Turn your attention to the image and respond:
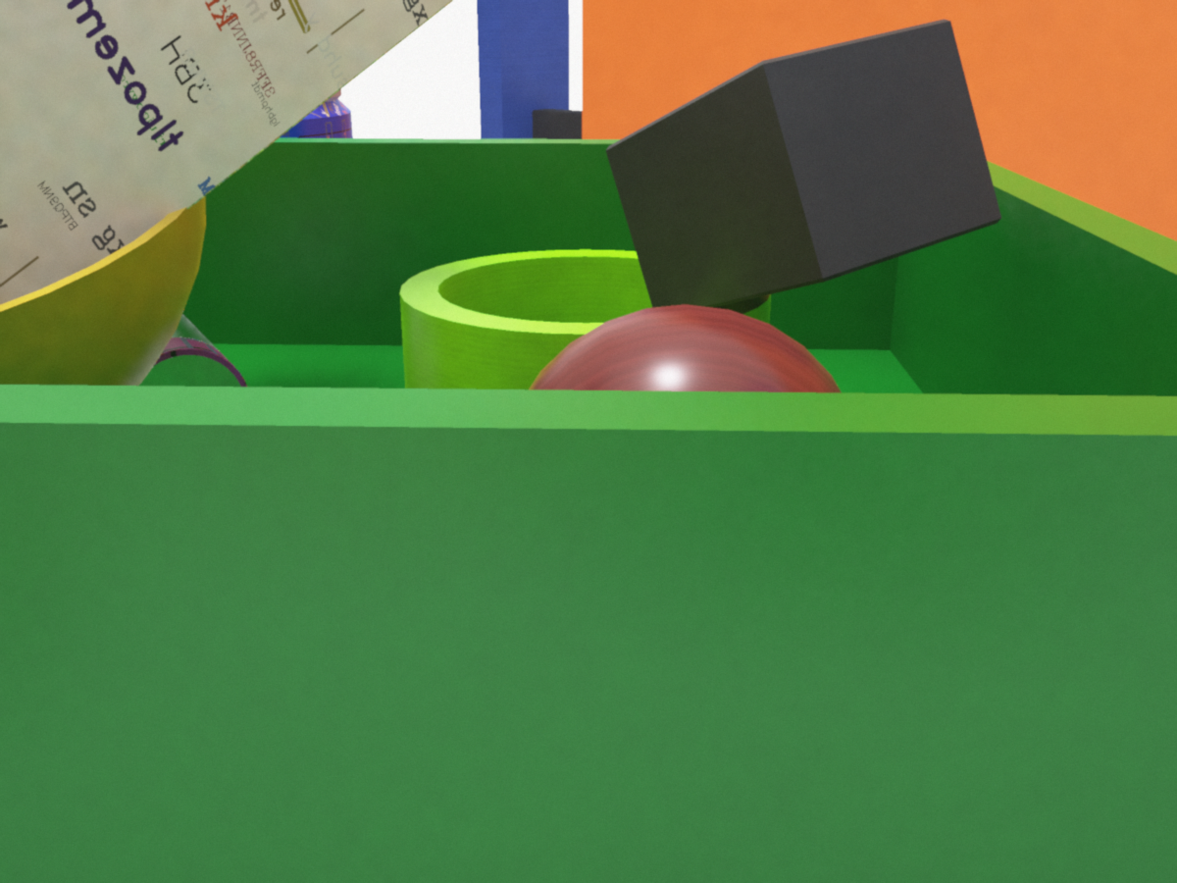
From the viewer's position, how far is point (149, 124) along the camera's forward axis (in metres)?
0.24

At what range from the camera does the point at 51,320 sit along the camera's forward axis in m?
0.23

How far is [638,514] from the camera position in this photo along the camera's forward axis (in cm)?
13.1

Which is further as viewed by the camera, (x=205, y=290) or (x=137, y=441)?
(x=205, y=290)

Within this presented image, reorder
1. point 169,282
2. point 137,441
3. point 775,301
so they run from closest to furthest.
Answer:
point 137,441 → point 169,282 → point 775,301

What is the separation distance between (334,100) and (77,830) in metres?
0.39

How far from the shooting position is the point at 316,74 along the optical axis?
10.51 inches

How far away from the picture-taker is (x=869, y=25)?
67.8 centimetres

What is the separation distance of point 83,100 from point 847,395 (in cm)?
17.2

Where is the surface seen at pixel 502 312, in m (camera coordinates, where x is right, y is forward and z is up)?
(-0.025, 0.333, 0.037)

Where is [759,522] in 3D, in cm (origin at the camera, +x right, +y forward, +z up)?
(1.9, 13.1, -0.9)

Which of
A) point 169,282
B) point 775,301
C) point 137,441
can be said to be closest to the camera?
point 137,441

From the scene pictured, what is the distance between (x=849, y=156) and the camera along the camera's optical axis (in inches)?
8.86

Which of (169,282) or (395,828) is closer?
(395,828)

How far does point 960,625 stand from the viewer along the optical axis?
0.14m

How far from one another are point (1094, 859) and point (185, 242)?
21.3 cm

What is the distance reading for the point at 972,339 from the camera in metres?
0.32

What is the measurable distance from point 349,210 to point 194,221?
0.15 meters

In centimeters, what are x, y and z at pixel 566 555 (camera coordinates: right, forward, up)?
(-0.3, 13.3, -1.3)

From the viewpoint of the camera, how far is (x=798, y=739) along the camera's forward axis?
0.14 metres

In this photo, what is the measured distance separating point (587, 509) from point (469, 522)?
1.4 cm

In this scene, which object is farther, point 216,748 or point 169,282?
point 169,282

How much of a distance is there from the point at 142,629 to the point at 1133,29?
61.6 centimetres
